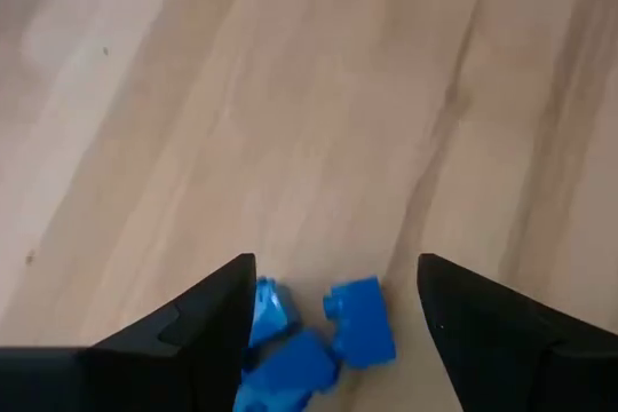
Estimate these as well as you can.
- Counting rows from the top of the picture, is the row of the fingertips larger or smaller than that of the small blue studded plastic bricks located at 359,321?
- Smaller
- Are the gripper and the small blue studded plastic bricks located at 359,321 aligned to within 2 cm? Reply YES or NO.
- NO
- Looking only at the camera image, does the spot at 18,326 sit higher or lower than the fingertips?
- Lower
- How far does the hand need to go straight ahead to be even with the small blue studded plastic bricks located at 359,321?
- Roughly 3.0 cm
